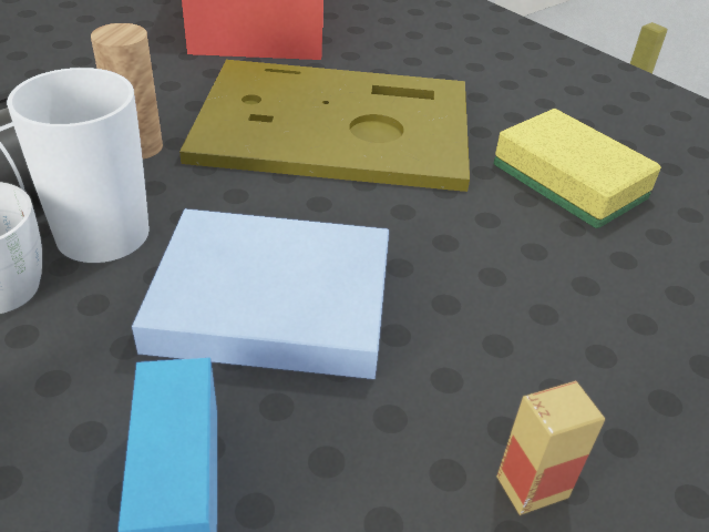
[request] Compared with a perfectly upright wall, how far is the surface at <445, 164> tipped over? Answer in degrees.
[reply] 90°
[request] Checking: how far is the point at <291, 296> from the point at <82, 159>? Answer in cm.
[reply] 11.9cm
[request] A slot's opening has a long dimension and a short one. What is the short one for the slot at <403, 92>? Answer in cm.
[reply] 1.4cm
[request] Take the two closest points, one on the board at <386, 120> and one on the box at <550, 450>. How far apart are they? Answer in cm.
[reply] 19.7cm
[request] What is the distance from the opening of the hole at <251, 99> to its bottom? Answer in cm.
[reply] 0.4cm
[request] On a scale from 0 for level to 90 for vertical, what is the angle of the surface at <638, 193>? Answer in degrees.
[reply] 89°
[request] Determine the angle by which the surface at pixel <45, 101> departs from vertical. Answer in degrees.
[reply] 2°
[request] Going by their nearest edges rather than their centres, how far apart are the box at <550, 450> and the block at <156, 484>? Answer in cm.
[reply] 11.5cm
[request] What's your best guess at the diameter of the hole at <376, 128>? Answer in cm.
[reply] 3.7cm
